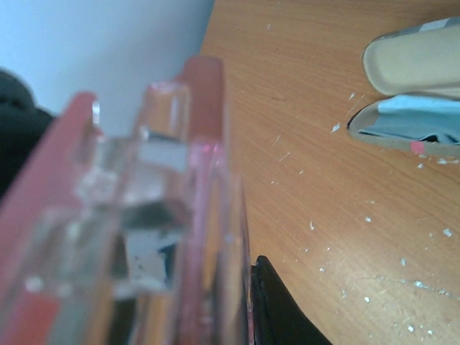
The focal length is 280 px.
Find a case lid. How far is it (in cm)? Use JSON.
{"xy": [415, 59], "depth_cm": 24.0}
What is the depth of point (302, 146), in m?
0.367
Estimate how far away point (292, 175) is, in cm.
37.8
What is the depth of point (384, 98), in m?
0.283
